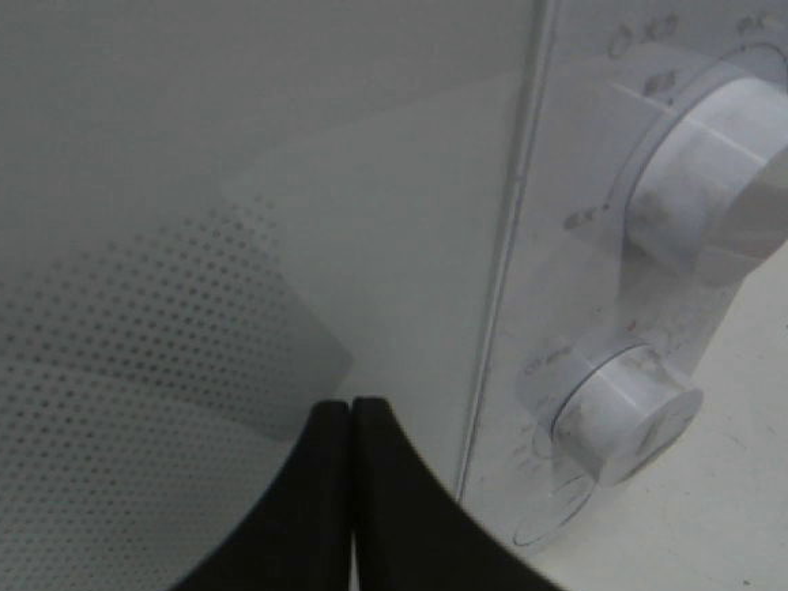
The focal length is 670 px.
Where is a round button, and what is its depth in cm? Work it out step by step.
Pixel: (629, 411)
Edge pixels: (578, 462), (672, 368)
Apparent size = √((672 - 578)² + (462 - 368)²) = 133 px
Real size ≈ 3.4 cm
Distance = focal length · real size / apparent size = 670 · 3.4 / 133 = 17.1 cm
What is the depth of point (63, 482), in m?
0.10
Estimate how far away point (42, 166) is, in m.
0.07
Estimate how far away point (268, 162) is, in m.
0.09
